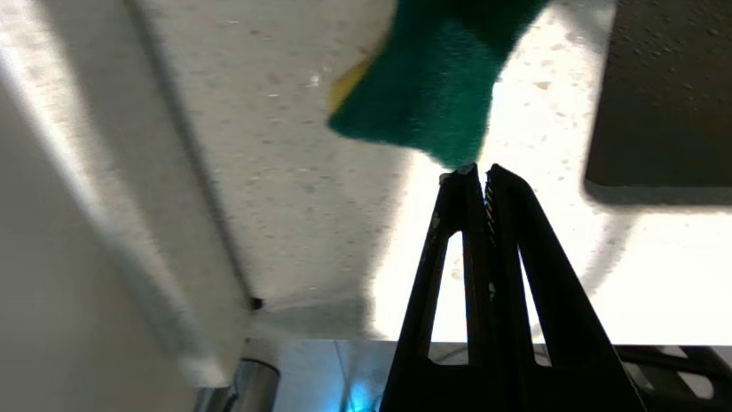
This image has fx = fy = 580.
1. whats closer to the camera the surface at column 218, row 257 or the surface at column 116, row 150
The surface at column 116, row 150 is in front.
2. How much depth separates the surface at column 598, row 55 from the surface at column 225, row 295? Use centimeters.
9.3 centimetres, approximately.
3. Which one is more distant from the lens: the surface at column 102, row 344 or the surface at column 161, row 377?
The surface at column 161, row 377.
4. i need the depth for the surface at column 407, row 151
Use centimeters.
I'd say 22.4 centimetres.
